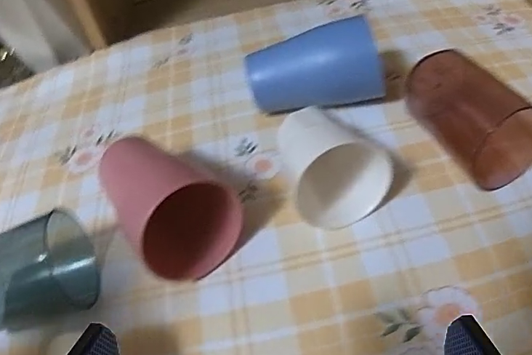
If the translucent brown tumbler is going to bump into the matte pink cup at (182, 218) by moving sideways, it has to move which way in the picture, right or left?
Answer:
Left
If each half of the frame held a separate inventory, which half's inventory, right or left, would be missing the matte pink cup at (182, 218)?
Answer:
Right
To stack the translucent brown tumbler on top of the white cup at (339, 176), which way across the picture must the translucent brown tumbler be moved, left or right?
Answer:
Left
A scan reads the image's pixels row by row starting from the bottom. Which does it reach first, the translucent brown tumbler or the matte pink cup at (182, 218)?
Answer:
The matte pink cup
Rejecting the object shown higher in the frame, which of the matte pink cup at (182, 218) or the translucent brown tumbler would be chosen?
Answer:
The matte pink cup
